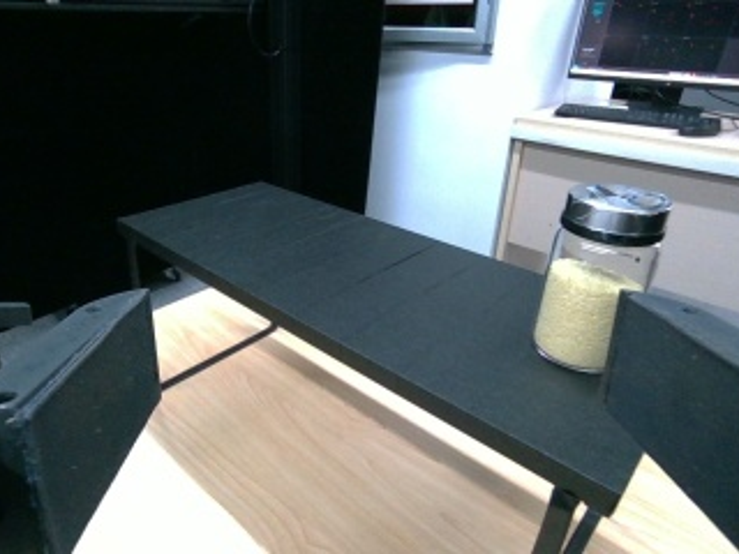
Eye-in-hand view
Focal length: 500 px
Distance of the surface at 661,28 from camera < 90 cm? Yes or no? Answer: No.
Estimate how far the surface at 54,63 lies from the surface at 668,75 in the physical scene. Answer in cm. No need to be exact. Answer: 195
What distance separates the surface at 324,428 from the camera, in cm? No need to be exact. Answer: 56
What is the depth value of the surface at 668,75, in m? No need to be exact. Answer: 1.82
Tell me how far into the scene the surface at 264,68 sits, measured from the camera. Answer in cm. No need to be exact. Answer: 164
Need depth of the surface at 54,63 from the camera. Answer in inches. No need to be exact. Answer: 47
